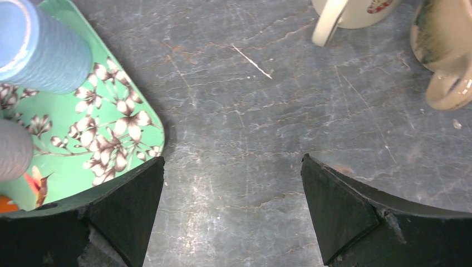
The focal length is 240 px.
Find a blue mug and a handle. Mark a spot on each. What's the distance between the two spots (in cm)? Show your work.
Blue mug: at (44, 52), depth ≈ 27.3 cm
Handle: at (328, 22), depth ≈ 20.5 cm
Offset in the image plane ≈ 29.8 cm
Depth offset = 27.3 − 20.5 = 6.8 cm
Distance = √(offset in the image plane² + depth offset²) = √(29.8² + 6.8²) = 30.6 cm
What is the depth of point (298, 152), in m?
0.277
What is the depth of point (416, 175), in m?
0.251
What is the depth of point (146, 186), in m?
0.119
